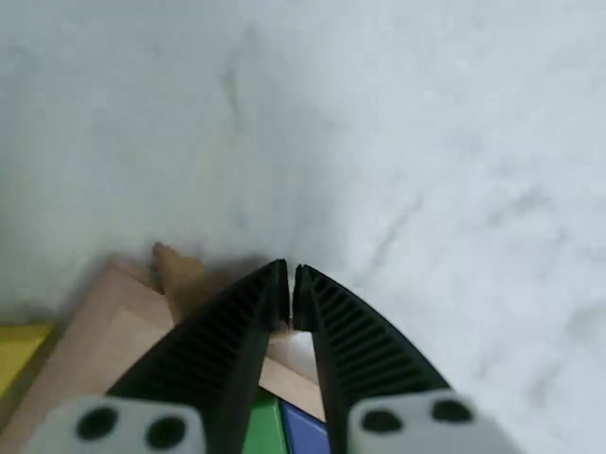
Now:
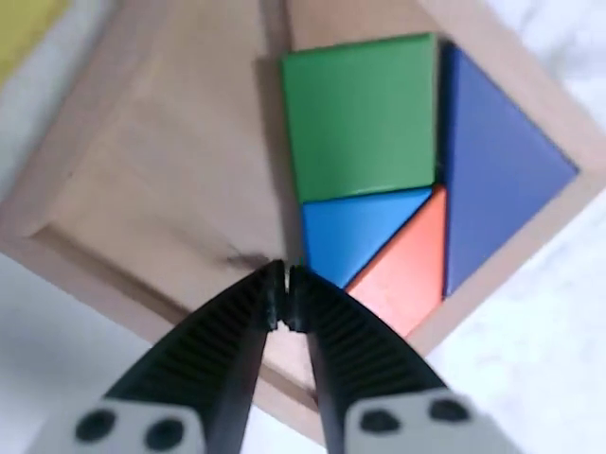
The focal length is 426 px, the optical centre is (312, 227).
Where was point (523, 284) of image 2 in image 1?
out of view
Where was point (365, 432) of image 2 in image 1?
on the gripper
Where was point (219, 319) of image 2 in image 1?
on the gripper
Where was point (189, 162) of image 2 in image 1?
out of view
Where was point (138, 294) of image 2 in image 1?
out of view
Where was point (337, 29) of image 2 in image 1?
hidden
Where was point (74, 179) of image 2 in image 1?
out of view
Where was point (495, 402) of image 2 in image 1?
out of view
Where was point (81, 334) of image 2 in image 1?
out of view
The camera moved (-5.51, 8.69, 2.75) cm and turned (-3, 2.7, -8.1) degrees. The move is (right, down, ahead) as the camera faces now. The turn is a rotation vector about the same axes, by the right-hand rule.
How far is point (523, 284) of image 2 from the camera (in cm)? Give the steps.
Same point in image 1: out of view, so can't triangulate
Depth ≈ 12.6 cm
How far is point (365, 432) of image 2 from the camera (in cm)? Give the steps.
Same point in image 1: it moves with the camera, so can't triangulate
Depth ≈ 7.2 cm
